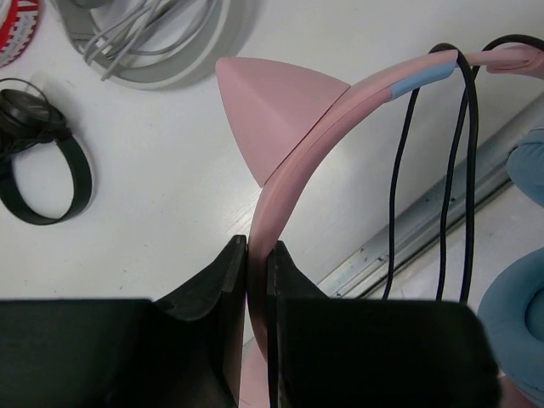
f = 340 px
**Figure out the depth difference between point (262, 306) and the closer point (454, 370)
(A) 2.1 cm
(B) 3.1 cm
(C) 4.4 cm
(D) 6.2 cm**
(C)

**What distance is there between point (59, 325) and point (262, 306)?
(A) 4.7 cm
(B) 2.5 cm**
(A)

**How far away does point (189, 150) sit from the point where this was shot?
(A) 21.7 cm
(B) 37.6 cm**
(B)

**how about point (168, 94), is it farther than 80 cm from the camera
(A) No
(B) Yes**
(A)

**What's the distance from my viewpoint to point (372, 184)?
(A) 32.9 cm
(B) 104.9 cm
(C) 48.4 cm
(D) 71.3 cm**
(A)

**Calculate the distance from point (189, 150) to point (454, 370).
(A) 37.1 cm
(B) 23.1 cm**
(A)

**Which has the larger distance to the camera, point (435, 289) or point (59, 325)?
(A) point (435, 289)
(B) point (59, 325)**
(A)

